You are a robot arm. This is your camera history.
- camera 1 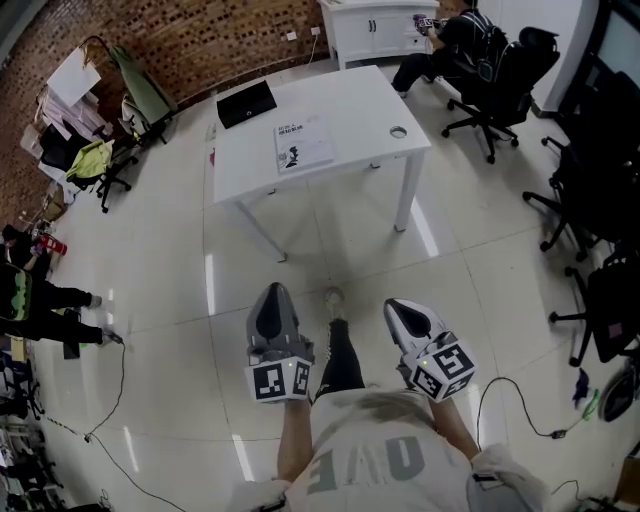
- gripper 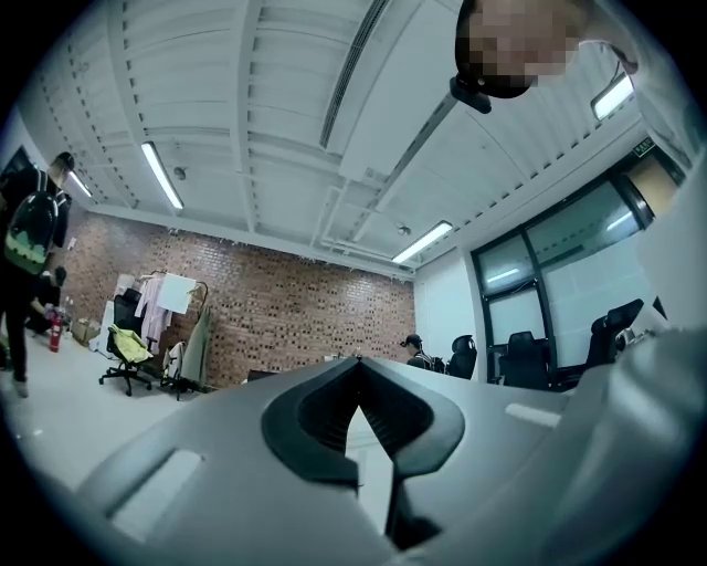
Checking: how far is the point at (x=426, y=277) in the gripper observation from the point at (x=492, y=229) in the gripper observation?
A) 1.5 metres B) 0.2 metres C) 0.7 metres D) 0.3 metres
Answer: A
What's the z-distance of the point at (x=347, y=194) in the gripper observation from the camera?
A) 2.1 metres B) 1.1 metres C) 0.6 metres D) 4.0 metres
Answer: A
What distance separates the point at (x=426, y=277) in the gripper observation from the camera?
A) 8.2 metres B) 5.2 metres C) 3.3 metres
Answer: C
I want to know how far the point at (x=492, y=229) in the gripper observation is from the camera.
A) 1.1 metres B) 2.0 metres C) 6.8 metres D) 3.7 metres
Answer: B
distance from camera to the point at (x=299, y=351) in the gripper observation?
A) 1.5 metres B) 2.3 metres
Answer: B
